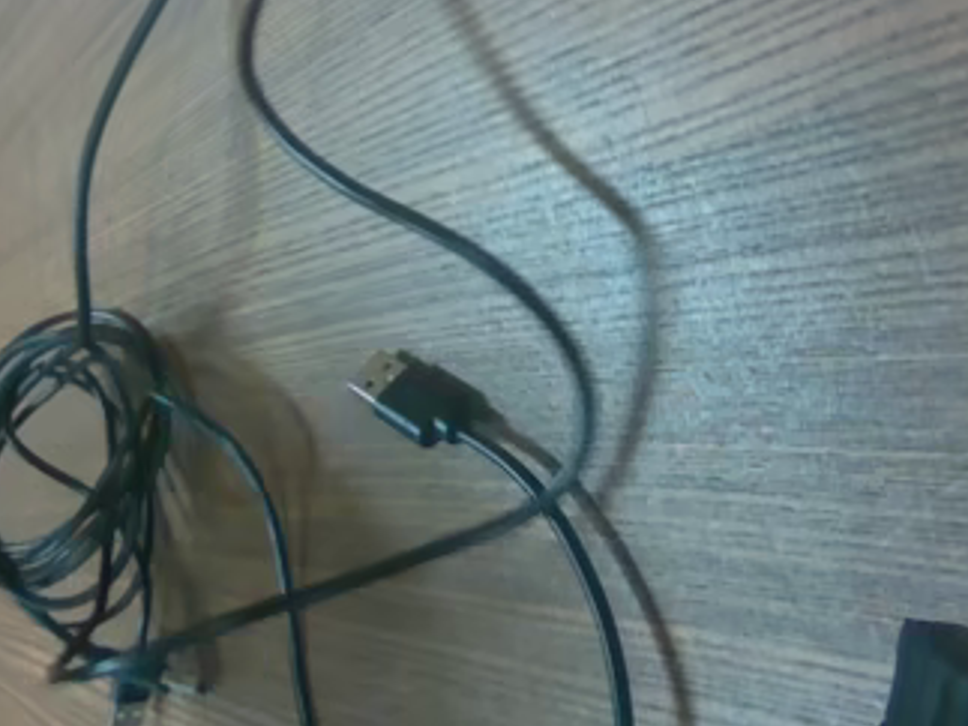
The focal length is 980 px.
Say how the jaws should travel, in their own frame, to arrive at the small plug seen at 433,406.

4 millimetres to the left, 38 millimetres down, 116 millimetres forward

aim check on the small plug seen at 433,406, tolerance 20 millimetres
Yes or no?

no

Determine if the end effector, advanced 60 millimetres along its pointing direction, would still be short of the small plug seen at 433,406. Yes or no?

yes

